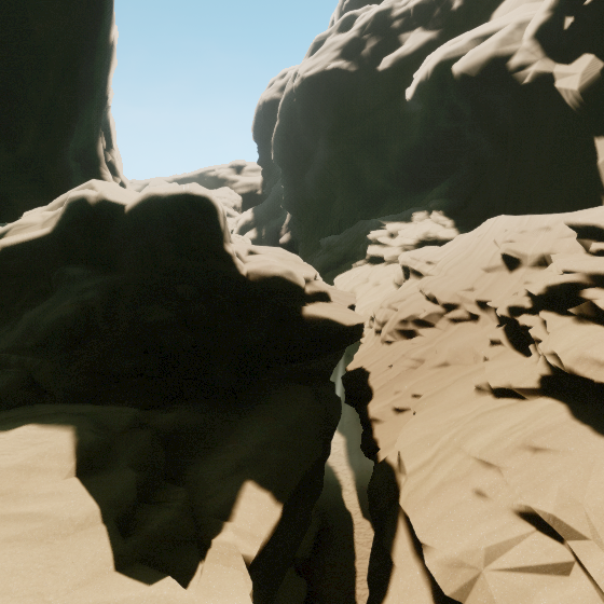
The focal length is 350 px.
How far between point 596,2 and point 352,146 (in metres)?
26.0

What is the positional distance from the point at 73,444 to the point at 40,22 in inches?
894

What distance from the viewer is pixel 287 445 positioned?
25.6 ft

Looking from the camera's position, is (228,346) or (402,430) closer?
(402,430)

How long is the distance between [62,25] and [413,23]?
37.0 metres

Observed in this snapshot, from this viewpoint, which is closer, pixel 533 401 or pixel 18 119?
pixel 533 401

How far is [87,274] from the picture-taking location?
837cm

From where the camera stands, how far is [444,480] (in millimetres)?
6419

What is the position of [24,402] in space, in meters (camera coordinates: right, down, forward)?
(-6.43, 2.34, 8.20)

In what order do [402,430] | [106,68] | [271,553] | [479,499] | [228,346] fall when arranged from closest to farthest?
[479,499] < [271,553] < [402,430] < [228,346] < [106,68]

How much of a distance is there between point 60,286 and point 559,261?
11717 mm

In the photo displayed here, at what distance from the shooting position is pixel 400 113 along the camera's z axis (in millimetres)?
35633

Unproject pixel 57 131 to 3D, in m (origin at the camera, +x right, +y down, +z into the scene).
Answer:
(-14.50, -10.19, 20.91)

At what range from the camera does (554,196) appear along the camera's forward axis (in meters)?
18.9

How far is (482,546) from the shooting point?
519 centimetres

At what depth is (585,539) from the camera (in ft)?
15.3

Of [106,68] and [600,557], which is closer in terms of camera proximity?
[600,557]

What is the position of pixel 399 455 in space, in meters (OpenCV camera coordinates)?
(2.20, 3.44, 7.69)

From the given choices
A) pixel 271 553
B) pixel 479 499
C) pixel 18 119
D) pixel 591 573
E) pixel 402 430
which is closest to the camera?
pixel 591 573

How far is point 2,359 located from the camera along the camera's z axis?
1023 cm

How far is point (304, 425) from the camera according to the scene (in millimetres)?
8496

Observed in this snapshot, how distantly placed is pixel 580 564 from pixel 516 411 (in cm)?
283

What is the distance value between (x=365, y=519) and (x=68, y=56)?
30.4 m
